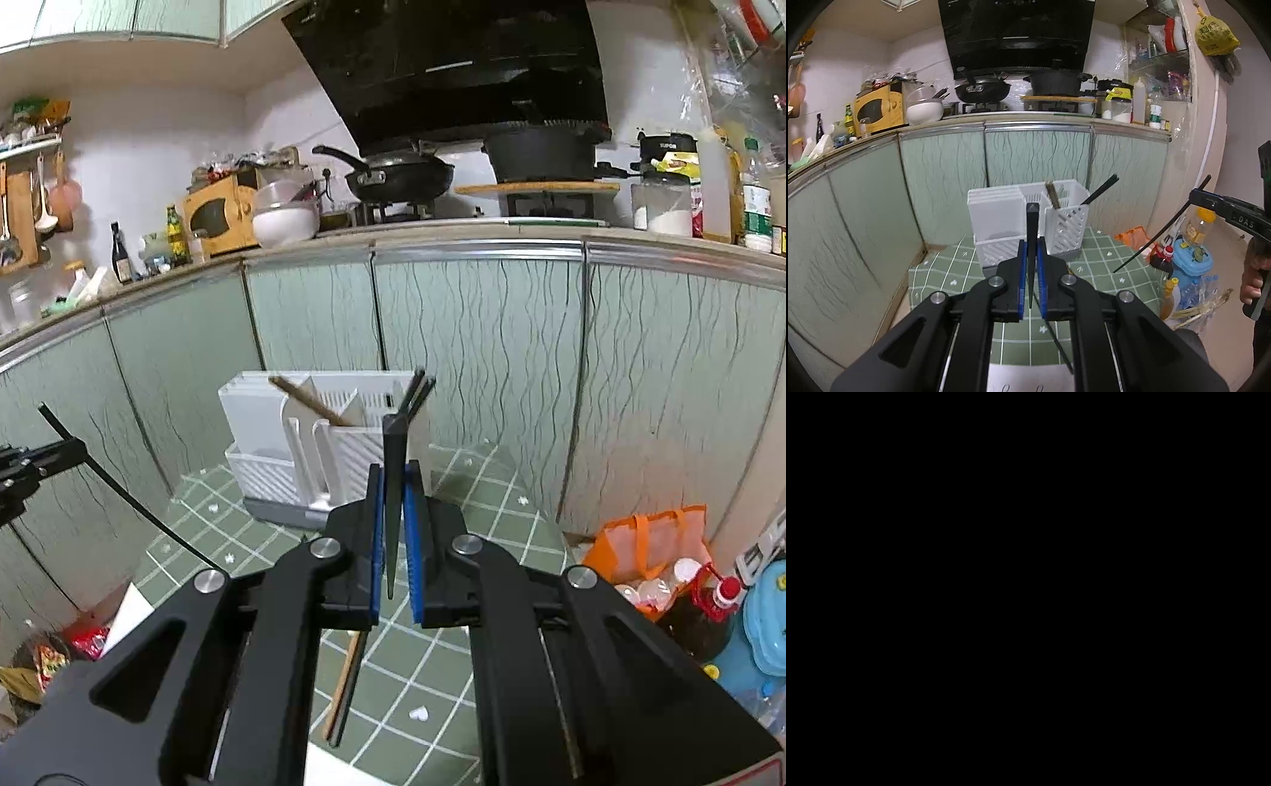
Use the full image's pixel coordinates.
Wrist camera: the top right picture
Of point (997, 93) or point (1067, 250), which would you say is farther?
point (997, 93)

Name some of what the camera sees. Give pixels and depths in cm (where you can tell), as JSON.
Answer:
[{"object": "green checked table", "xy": [1102, 262], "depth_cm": 43.3}, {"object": "brown chopstick", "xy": [1052, 196], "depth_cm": 31.5}, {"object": "white utensil holder", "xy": [1067, 229], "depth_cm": 38.4}, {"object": "black chopstick", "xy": [1032, 241]}]

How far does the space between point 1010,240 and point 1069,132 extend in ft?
1.80

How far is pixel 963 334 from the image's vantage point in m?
0.04

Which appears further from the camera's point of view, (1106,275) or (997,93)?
(997,93)

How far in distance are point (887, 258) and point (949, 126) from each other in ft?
2.19

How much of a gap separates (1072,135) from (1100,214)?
1.377 feet

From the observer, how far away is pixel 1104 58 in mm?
985

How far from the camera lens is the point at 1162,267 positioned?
612mm

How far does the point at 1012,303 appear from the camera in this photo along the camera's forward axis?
6.6 centimetres

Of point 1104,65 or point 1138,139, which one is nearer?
point 1138,139

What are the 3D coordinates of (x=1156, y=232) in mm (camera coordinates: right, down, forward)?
(711, 179, 859)

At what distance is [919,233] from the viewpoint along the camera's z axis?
0.95 m

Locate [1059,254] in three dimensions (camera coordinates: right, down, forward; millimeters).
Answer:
(67, 123, 413)

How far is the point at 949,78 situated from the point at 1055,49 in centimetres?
77.2

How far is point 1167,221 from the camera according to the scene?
767 mm

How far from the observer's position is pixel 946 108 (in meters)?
0.87

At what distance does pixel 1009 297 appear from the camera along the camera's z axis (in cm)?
6.9
